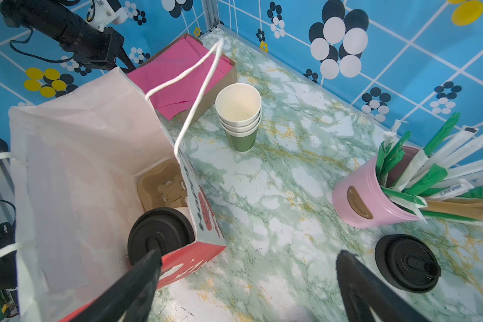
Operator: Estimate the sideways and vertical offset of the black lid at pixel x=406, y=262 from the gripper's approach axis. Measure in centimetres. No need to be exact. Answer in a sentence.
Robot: It's 29 cm to the right and 21 cm down in the gripper's frame.
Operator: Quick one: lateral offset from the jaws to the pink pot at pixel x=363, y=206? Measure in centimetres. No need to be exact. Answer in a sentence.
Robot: The horizontal offset in the image from the tool tip to the pink pot at pixel x=363, y=206 is 20 cm to the right.
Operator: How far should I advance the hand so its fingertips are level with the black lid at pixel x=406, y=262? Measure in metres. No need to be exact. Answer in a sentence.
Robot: The black lid at pixel x=406, y=262 lies ahead of the gripper tips, along the gripper axis, by 0.15 m.
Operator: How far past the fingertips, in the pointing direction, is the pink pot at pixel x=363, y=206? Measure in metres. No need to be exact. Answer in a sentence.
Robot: Looking down the gripper's axis, the fingertips are behind the pink pot at pixel x=363, y=206 by 0.18 m.
